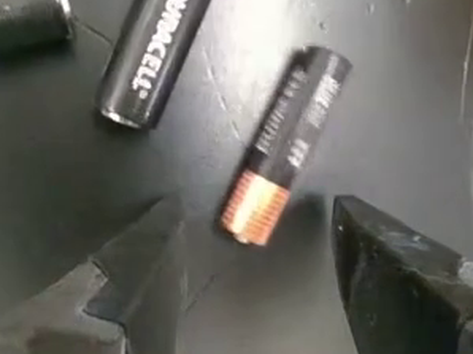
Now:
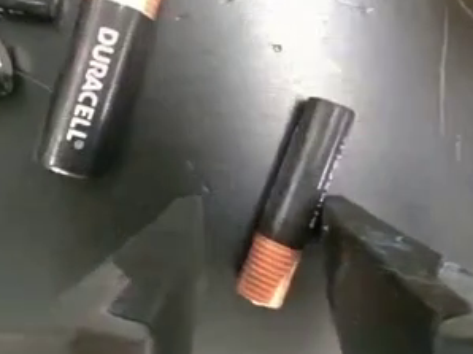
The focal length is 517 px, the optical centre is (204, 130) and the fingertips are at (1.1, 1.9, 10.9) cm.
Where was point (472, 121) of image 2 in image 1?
out of view
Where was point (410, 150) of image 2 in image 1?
[428, 138]
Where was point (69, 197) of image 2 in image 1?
[116, 149]
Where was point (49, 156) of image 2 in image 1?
[110, 103]
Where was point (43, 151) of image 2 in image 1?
[103, 98]
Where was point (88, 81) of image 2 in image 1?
[158, 32]
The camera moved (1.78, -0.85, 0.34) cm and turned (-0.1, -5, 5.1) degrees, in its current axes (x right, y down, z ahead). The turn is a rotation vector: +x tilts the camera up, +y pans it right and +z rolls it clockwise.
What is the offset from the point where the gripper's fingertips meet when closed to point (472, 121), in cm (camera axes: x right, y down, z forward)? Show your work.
In image 1: out of view, so can't triangulate
Depth by eye ≈ 10.9 cm
Right of the camera = (x - centre x) · depth / focal length = (472 - 204) · 10.9 / 517 = 5.7 cm
Down from the camera = (y - centre y) · depth / focal length = (121 - 130) · 10.9 / 517 = -0.2 cm
Offset = (right, down, depth) - fingertips = (5.7, -0.2, 10.9) - (1.1, 1.9, 10.9) = (4.6, -2.1, 0.0) cm
Between the fingers? no
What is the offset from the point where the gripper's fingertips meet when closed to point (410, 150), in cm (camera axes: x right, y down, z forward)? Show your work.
In image 1: (428, 138)
Lens distortion: small
Without the rotation = (428, 138) rotated by (0.1, 5, -5.1) degrees = (484, 115)
Disparity in x = 484 - 410 = 74 px
Pixels from centre = 484 - 204 = 280 px
Depth = (focal length · move right - pixels from centre · move ahead) / disparity = (517 · 1.78 - 280 · 0.34) / 74 = (920.26 - 95.2) / 74 = 825.06 / 74 = 11.1 cm
Right of the camera = (x - centre x) · depth / focal length = (410 - 204) · 11.1 / 517 = 4.4 cm
Down from the camera = (y - centre y) · depth / focal length = (150 - 130) · 11.1 / 517 = 0.4 cm
Offset = (right, down, depth) - fingertips = (4.4, 0.4, 11.1) - (1.1, 1.9, 10.9) = (3.3, -1.5, 0.2) cm
Between the fingers? maybe
